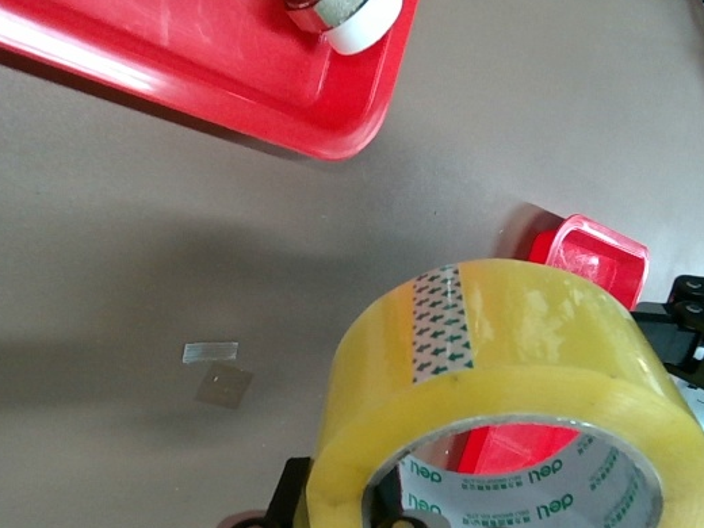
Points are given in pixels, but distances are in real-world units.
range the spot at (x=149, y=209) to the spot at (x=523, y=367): 7.6in
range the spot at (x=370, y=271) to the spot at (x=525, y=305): 8.8in
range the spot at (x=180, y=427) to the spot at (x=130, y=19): 7.9in
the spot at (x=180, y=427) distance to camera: 11.3in
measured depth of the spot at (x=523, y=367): 4.4in
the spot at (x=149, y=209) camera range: 9.7in
